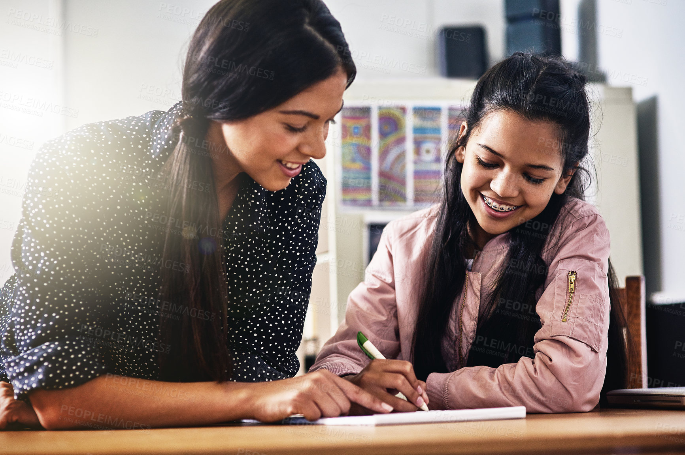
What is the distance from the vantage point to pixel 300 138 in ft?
3.05

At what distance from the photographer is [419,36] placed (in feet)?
10.4

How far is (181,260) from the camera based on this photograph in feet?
2.99

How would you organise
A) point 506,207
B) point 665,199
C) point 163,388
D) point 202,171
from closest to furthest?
point 163,388
point 202,171
point 506,207
point 665,199

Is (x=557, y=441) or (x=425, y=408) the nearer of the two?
(x=557, y=441)

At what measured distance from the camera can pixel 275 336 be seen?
1076 mm

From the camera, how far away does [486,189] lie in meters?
1.14

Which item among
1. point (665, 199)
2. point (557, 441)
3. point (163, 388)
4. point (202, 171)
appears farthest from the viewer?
point (665, 199)

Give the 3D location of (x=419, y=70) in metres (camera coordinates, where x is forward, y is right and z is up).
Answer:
(3.14, 0.41, 0.84)

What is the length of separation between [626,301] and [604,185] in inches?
53.4

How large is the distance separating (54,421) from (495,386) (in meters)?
0.64

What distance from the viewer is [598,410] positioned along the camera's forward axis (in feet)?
3.02

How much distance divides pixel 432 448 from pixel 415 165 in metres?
2.20

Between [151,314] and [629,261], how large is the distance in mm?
2133

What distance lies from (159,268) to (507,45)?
98.0 inches

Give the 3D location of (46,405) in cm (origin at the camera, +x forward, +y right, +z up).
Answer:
(75, -38, -23)

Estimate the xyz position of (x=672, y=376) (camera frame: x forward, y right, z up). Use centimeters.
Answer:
(171, 96, -44)

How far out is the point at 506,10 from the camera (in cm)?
290

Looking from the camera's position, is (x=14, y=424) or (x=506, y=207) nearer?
(x=14, y=424)

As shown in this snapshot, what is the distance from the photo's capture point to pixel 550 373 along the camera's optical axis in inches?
36.1

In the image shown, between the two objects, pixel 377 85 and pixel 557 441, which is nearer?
pixel 557 441

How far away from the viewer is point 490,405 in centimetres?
93
